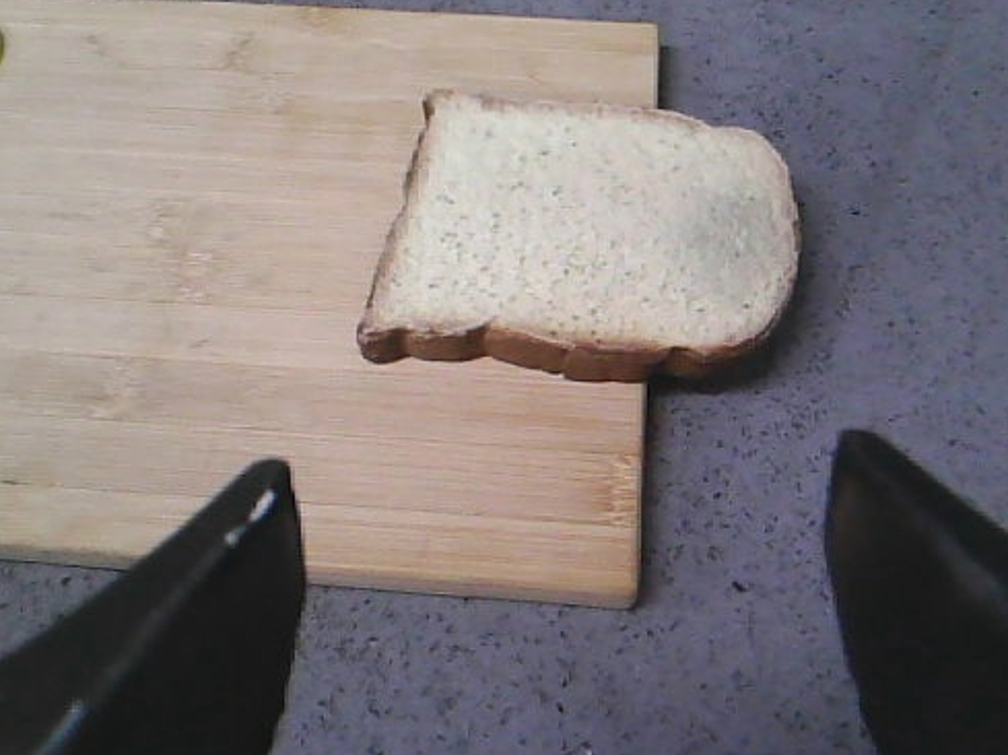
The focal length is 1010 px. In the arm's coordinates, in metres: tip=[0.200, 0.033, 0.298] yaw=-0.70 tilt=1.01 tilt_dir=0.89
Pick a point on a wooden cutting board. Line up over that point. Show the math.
Wooden cutting board: at (143, 221)
Where the gripper would land: below the picture
Error right in the picture ≈ -0.161 m
Error up in the picture ≈ 0.188 m
Picture right, in the arm's axes = (cos(yaw), sin(yaw)) = (cos(-0.70), sin(-0.70)) = (0.765, -0.644)
Picture up, in the arm's axes = (-sin(yaw), cos(yaw)) = (0.644, 0.765)
Move = error right · picture right + error up · picture up = -0.161 · (0.765, -0.644) + 0.188 · (0.644, 0.765) = (-0.002, 0.248) m
Target = tip + move = (0.200, 0.033) + (-0.002, 0.248) = (0.198, 0.281) m
Length of the move = √((-0.002)² + 0.248²) = 0.248 m
Lined up to begin with (within 0.02 m)? 0.248 ≥ 0.02, so no
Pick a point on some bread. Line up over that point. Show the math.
Bread: at (592, 242)
Where the gripper would land: below the picture
Error right in the picture ≈ 0.002 m
Error up in the picture ≈ 0.161 m
Picture right, in the arm's axes = (cos(yaw), sin(yaw)) = (cos(-0.70), sin(-0.70)) = (0.765, -0.644)
Picture up, in the arm's axes = (-sin(yaw), cos(yaw)) = (0.644, 0.765)
Move = error right · picture right + error up · picture up = 0.002 · (0.765, -0.644) + 0.161 · (0.644, 0.765) = (0.105, 0.122) m
Target = tip + move = (0.200, 0.033) + (0.105, 0.122) = (0.305, 0.155) m
Length of the move = √(0.105² + 0.122²) = 0.161 m
Lined up to begin with (within 0.02 m)? 0.161 ≥ 0.02, so no
